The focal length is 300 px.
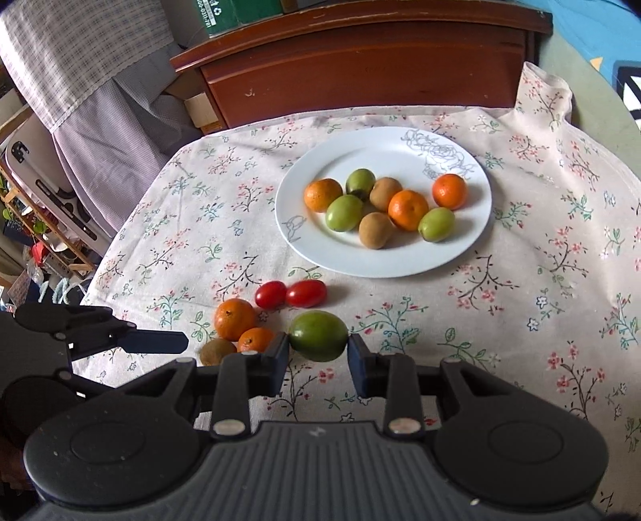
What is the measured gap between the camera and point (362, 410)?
17.3cm

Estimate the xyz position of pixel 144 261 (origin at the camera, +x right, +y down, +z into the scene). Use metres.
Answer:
(-0.211, -0.010, 0.318)

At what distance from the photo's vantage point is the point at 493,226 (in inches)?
8.66

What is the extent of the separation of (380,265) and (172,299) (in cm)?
19.8

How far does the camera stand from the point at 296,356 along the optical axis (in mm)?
208

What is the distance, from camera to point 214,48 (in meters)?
0.285

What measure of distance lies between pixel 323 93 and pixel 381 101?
7.8 centimetres

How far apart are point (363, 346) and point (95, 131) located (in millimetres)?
672

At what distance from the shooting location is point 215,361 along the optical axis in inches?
7.71

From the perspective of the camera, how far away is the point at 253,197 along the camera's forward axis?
32.3 cm

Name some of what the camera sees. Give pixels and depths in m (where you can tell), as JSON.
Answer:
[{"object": "brown fruit", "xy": [216, 352]}, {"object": "green fruit", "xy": [319, 335], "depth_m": 0.136}, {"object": "white plate", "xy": [401, 265], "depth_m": 0.215}, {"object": "dark wooden cabinet", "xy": [361, 68], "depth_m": 0.305}]

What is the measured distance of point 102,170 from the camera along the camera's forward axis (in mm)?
518

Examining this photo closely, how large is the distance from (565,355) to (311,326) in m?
0.175

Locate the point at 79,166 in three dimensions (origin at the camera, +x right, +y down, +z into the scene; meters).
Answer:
(-0.547, -0.237, 0.491)

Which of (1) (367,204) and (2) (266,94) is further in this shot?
(2) (266,94)

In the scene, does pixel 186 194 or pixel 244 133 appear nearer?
pixel 186 194

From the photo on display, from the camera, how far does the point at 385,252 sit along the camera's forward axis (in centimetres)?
22.8

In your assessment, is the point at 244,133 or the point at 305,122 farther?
the point at 244,133
